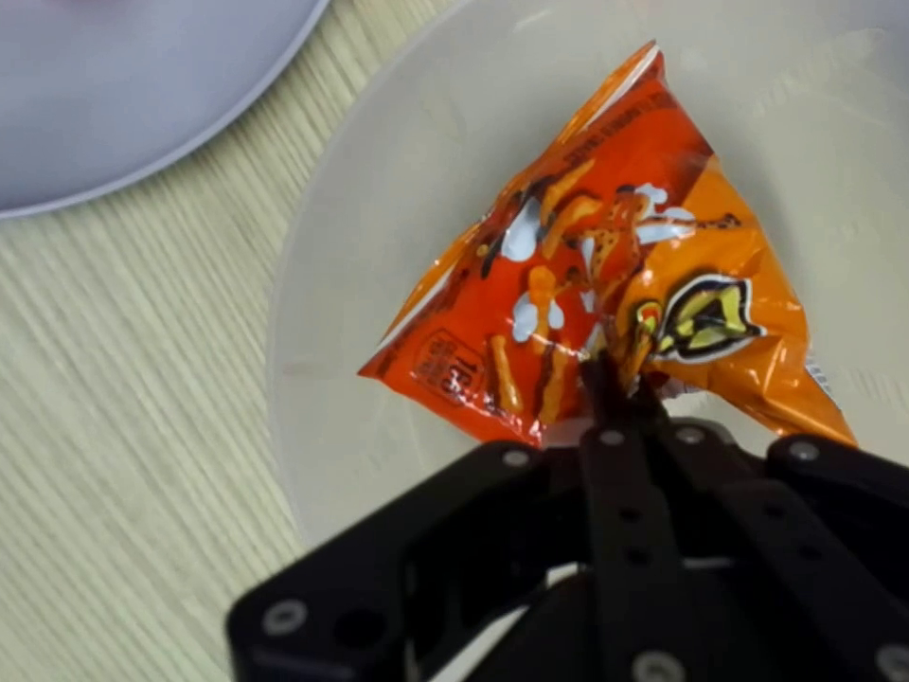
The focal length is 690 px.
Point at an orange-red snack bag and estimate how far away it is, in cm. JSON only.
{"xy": [616, 261], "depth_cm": 14.6}
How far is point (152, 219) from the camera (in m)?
0.223
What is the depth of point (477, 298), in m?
0.159
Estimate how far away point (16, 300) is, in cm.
22.3
